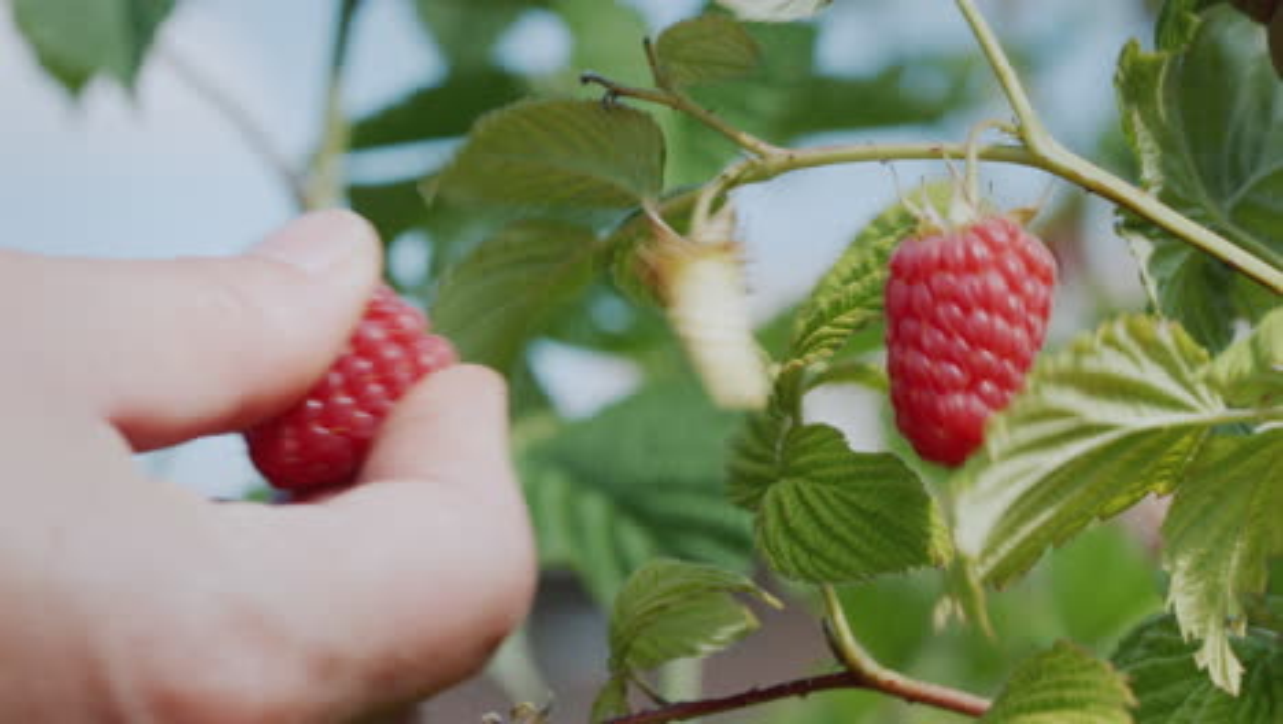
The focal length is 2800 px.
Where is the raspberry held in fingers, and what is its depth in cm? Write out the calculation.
Pixel: (349, 399)
Edge pixels: (272, 484), (423, 316)
Span in the image = √((423 − 272)² + (484 − 316)²) = 226 px
Real span ≈ 2.3 cm
Distance from the camera = focal length × real span / span in the image = 2800 × 2.3 / 226 = 28.5 cm
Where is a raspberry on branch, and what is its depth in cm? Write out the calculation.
Pixel: (963, 330)
Edge pixels: (927, 459), (996, 218)
Span in the image = √((996 − 927)² + (459 − 218)²) = 251 px
Real span ≈ 2.6 cm
Distance from the camera = focal length × real span / span in the image = 2800 × 2.6 / 251 = 29.0 cm
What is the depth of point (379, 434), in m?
0.281
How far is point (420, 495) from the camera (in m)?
0.266
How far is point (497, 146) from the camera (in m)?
0.318
